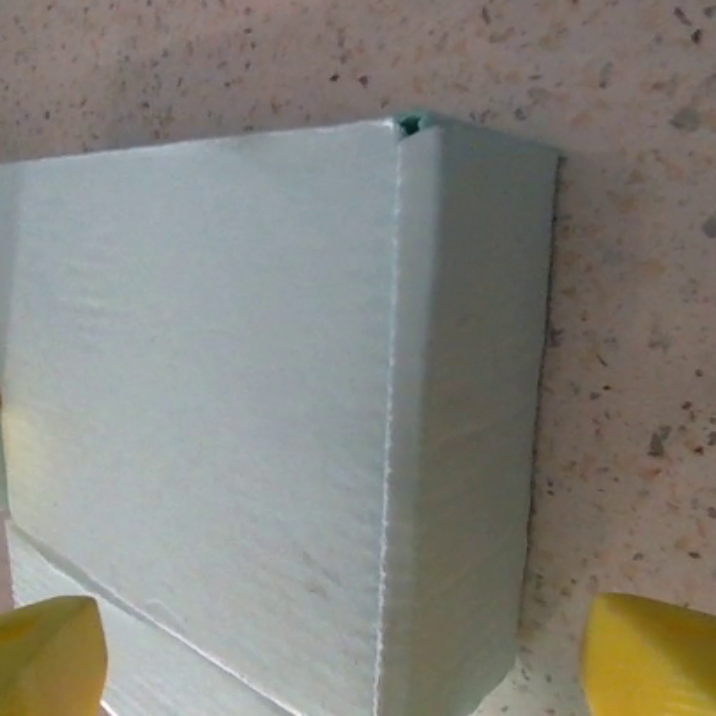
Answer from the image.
Q: In image terms, is the paper box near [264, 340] left of the end effector? Write 1 for yes and 0 for no.
A: 1
Q: What is the depth gap between the gripper fingertips and the paper box, along the approach direction only? A rough figure will do. Write numbers in words.
A: Four centimetres.
Q: Would the jaws have to travel up or down in the wrist-cam image to be aimed directly at the paper box?
A: Up.
